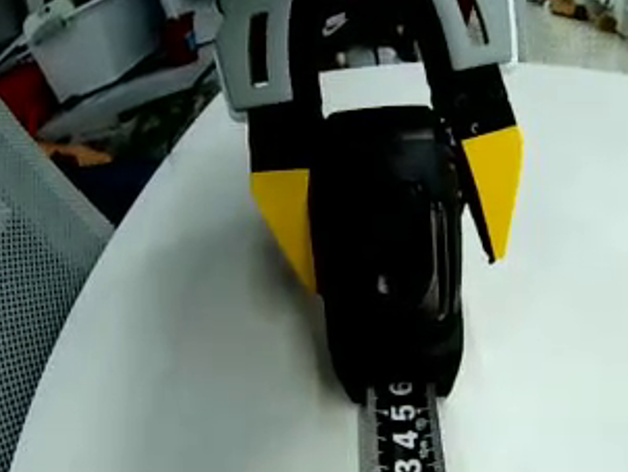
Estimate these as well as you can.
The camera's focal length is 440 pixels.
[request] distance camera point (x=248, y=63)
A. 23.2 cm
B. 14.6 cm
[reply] B
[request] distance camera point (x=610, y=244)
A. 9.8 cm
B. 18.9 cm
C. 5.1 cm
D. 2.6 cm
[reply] B
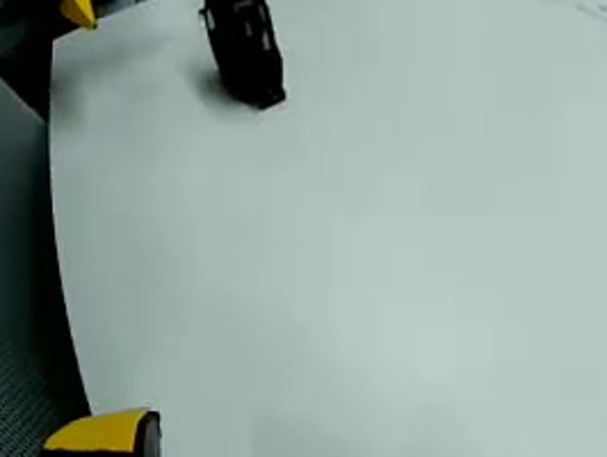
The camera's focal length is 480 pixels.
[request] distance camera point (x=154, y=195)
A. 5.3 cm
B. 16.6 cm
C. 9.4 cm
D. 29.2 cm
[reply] D
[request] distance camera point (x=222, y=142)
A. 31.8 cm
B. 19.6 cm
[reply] A
